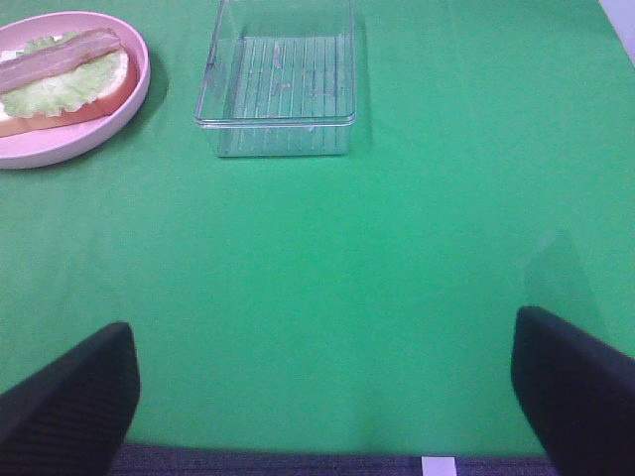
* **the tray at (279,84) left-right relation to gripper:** Left
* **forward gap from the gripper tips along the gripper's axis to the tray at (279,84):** 15.8 inches
